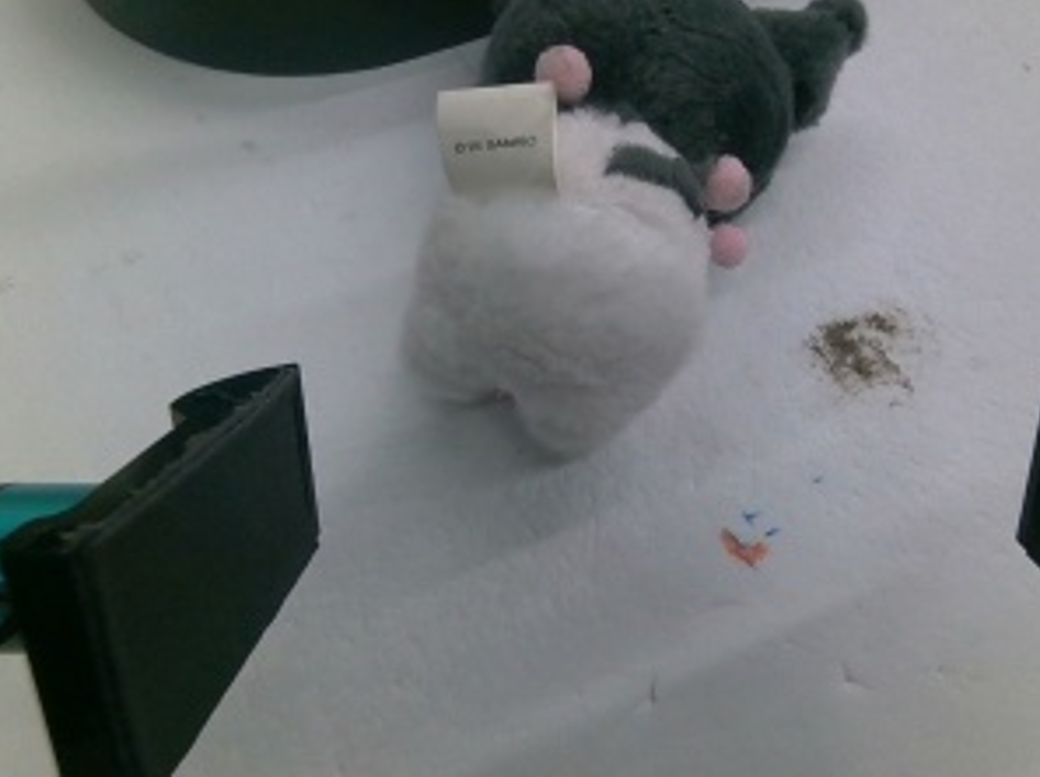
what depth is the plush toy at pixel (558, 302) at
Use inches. 4.3in
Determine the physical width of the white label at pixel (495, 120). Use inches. 0.6in
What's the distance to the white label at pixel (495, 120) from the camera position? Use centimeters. 11.0cm
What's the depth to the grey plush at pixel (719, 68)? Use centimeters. 13.8cm
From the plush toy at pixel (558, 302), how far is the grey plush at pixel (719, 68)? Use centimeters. 6.0cm
